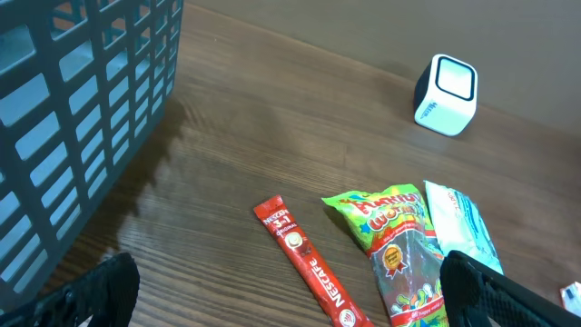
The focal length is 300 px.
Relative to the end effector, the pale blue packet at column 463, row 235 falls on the right.
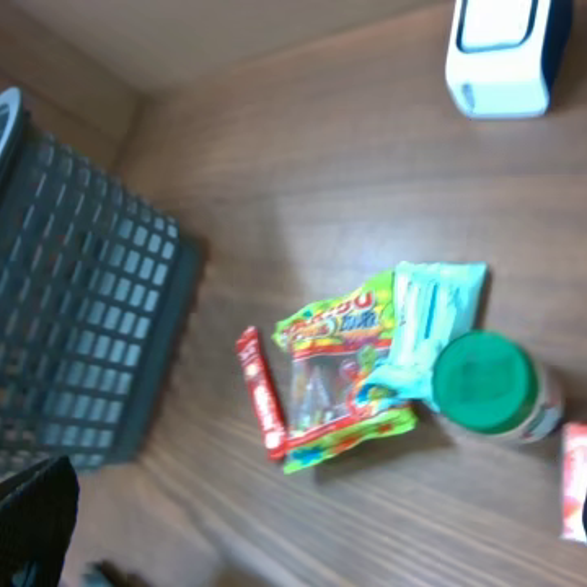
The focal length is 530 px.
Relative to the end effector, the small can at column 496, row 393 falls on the right.
